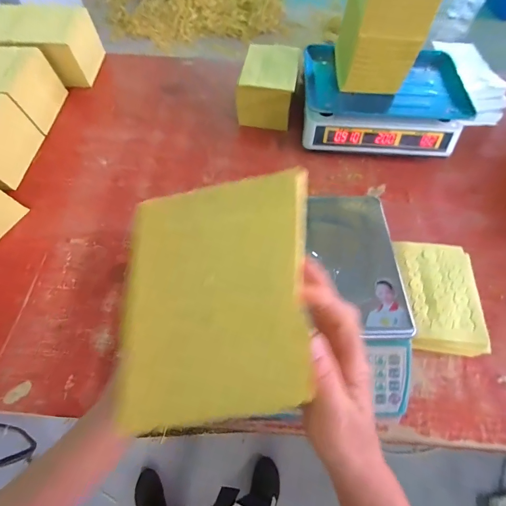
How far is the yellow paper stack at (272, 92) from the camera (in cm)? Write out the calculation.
Opposite edges: (275, 44), (259, 128)
Actual size ≈ 19.9 cm
Size in the image = sqrt((275 - 259)^2 + (128 - 44)^2) = 86 px
Focal length ≈ 310 px
Distance = focal length * actual size / size in the image = 310 * 19.9 / 86 = 71.7 cm
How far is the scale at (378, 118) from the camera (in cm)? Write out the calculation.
Opposite edges: (304, 101), (474, 111)
Actual size ≈ 38.2 cm
Size in the image = sqrt((474 - 304)^2 + (111 - 101)^2) = 170 px
Distance = focal length * actual size / size in the image = 310 * 38.2 / 170 = 69.7 cm
